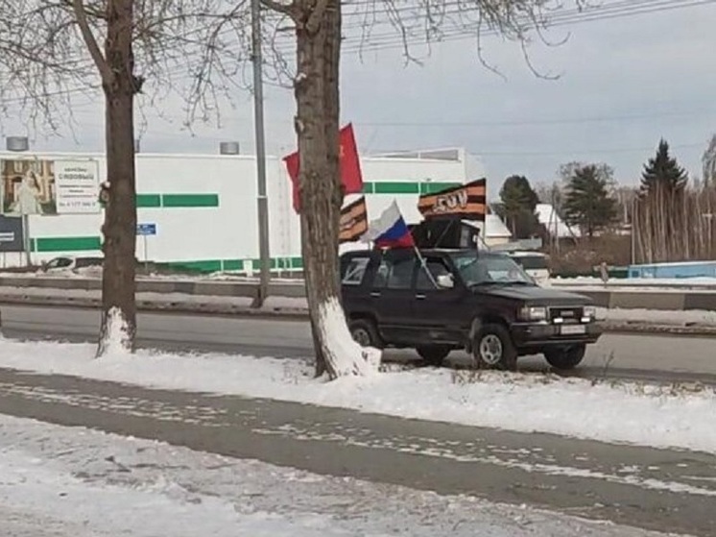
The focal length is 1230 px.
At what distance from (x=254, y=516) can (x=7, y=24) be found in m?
13.0

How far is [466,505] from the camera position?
809 centimetres

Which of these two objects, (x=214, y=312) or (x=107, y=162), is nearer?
(x=107, y=162)

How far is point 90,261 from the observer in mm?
61531

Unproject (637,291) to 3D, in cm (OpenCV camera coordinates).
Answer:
(644, 53, 2836)

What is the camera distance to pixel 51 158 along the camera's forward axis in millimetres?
68000

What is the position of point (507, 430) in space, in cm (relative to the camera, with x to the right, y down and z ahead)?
(137, 149, 1134)

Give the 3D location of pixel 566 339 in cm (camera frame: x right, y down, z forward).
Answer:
(281, 95, 1655)

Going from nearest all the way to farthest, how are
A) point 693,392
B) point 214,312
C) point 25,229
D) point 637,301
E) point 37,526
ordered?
point 37,526, point 693,392, point 637,301, point 214,312, point 25,229

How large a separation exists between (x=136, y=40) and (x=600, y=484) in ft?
37.4

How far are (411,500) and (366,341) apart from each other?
33.3 feet

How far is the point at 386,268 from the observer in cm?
1834

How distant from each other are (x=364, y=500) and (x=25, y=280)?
139ft

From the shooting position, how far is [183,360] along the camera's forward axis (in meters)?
17.6

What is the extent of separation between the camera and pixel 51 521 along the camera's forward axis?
796cm

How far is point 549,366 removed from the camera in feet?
57.7

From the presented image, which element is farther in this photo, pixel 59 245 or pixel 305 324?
pixel 59 245

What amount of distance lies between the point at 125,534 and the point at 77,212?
62206mm

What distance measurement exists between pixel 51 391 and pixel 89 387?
0.50 m

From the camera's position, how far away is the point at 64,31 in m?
18.2

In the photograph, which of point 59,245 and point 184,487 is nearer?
point 184,487

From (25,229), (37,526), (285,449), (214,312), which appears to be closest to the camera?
(37,526)

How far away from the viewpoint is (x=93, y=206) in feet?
219
